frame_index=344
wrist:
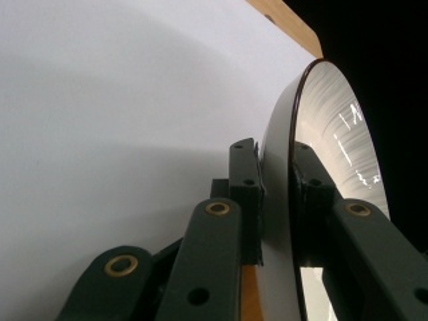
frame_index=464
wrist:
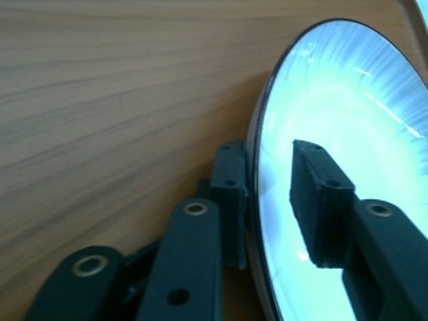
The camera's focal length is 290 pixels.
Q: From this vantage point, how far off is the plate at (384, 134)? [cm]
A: About 16.9 centimeters.
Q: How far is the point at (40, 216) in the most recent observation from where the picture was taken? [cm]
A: About 8.2 centimeters.
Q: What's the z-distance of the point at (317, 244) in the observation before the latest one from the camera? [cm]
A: About 8.1 centimeters.
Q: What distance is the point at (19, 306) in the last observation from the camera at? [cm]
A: About 7.7 centimeters.
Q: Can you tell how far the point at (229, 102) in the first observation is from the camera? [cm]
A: About 25.1 centimeters.
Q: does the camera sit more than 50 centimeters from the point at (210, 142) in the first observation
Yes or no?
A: No.
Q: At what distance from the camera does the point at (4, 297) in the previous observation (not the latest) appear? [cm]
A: About 11.0 centimeters.
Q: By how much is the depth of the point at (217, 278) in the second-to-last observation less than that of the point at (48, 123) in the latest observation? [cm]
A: 3.5 centimeters.
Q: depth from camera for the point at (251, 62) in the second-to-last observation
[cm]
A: About 30.3 centimeters.
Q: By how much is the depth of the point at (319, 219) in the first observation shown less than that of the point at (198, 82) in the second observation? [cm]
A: 3.8 centimeters.
